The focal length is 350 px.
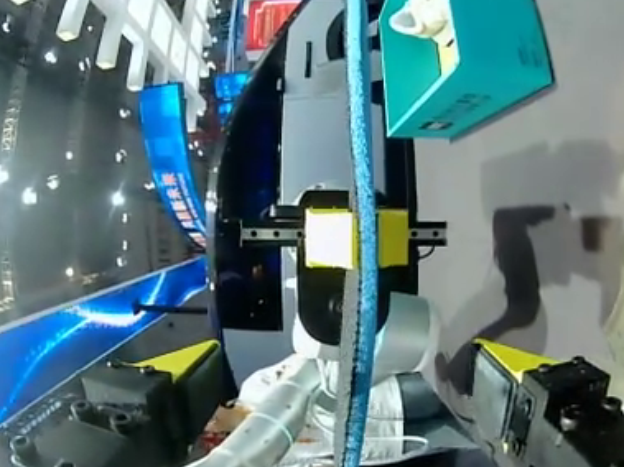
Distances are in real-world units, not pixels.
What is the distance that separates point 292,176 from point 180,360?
2.536 metres

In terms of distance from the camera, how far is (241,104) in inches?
102.54

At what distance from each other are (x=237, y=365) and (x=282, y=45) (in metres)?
2.656

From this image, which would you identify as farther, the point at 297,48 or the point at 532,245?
the point at 297,48

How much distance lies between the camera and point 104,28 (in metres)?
4.678

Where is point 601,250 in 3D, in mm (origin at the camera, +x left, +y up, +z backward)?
(-304, -21, -275)

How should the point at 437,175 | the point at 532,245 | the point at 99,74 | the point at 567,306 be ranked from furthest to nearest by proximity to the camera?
1. the point at 99,74
2. the point at 437,175
3. the point at 532,245
4. the point at 567,306

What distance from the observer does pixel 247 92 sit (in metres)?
2.596

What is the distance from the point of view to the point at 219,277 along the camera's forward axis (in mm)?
2733

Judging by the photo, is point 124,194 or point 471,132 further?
point 124,194

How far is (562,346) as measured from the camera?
337mm

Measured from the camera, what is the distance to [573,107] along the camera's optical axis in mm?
299

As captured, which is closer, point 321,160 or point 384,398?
point 384,398

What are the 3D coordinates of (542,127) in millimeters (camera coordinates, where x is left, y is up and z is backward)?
(-299, 139, -369)

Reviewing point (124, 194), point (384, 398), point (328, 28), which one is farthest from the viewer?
point (124, 194)

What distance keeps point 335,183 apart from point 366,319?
2.507 m

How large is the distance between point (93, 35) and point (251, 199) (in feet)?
15.927

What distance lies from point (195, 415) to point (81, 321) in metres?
6.147

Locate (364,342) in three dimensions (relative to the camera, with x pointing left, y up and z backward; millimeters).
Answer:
(-15, -32, -99)

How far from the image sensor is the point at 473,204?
1.971ft

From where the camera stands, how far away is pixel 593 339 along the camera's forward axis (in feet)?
0.918

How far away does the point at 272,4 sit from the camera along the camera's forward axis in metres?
5.479

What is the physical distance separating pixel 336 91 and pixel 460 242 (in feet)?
7.235
